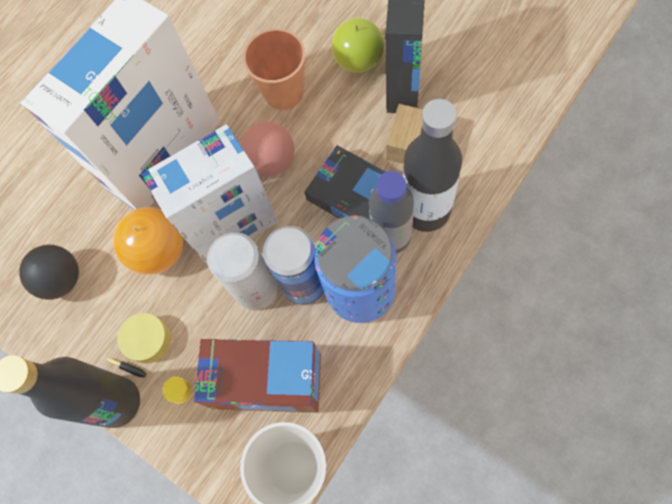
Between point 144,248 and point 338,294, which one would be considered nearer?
point 338,294

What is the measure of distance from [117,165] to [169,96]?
9.7cm

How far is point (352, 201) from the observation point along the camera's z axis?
2.668 feet

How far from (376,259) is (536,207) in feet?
2.974

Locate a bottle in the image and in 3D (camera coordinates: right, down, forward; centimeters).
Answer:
(393, 208), at (5.9, -4.5, 70.0)

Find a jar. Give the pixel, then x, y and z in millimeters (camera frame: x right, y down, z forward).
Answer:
[356,268], at (20, 16, 660)

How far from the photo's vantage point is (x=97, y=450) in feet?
4.528

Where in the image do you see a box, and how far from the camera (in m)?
(403, 40), 0.728 m

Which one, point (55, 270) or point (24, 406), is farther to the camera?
point (24, 406)

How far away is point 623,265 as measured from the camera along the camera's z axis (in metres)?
1.417

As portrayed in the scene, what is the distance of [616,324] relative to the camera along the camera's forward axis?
4.529ft

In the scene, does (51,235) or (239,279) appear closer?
(239,279)

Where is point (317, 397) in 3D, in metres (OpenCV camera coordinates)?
(-0.021, 0.160, 0.749)

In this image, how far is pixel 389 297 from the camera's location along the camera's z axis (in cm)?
74.3

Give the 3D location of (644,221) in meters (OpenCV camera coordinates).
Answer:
(0.652, -0.065, 1.443)

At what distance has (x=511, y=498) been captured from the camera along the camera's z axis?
4.243 feet

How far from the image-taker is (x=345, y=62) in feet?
2.829

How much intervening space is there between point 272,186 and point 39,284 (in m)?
0.298

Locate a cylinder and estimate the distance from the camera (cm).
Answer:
[144,338], 78.4 cm

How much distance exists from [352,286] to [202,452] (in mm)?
275

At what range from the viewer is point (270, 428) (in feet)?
2.268
